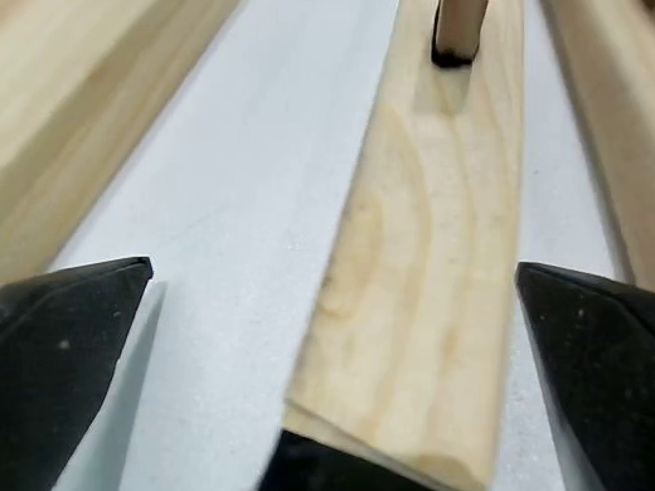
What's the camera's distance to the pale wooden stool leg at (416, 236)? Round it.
approximately 9 centimeters
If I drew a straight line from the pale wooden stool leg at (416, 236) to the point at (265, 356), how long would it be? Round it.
approximately 5 centimeters
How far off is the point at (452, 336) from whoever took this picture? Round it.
approximately 8 centimeters
